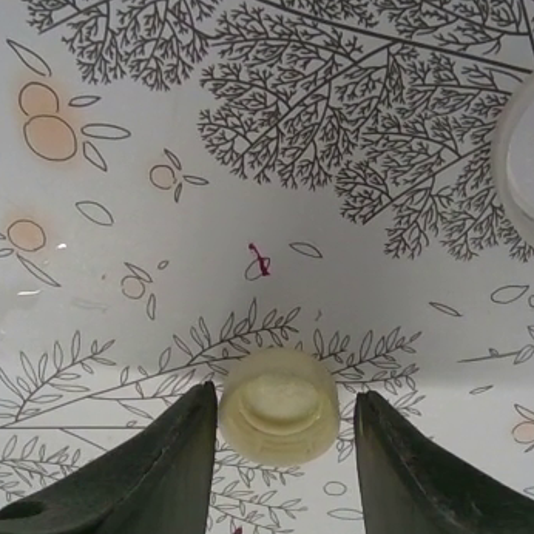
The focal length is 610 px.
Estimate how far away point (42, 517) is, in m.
0.068
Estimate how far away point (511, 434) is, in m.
0.165
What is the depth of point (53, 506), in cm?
7.4
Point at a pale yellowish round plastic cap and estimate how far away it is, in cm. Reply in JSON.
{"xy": [280, 406], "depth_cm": 14.9}
